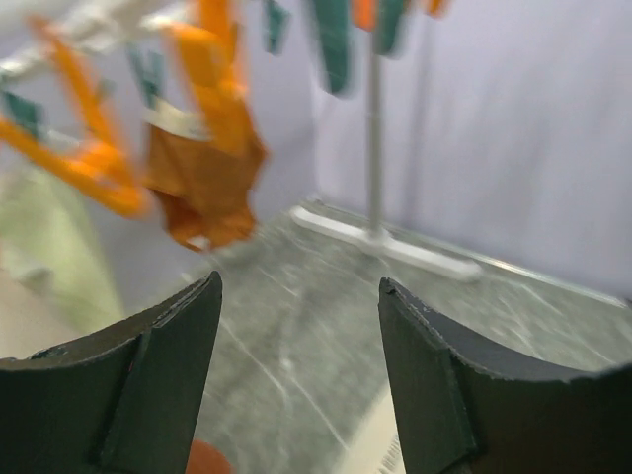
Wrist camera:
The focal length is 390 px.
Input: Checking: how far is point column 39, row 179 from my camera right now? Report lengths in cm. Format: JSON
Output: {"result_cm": 35.3}
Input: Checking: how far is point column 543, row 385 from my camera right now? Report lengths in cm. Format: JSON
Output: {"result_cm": 4.3}
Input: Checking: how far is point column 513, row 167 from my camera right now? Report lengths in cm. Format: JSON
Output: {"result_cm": 63.5}
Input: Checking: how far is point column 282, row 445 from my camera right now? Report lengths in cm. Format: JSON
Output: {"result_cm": 41.9}
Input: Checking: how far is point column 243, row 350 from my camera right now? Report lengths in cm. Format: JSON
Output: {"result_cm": 53.3}
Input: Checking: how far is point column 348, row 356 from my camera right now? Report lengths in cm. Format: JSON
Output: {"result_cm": 51.6}
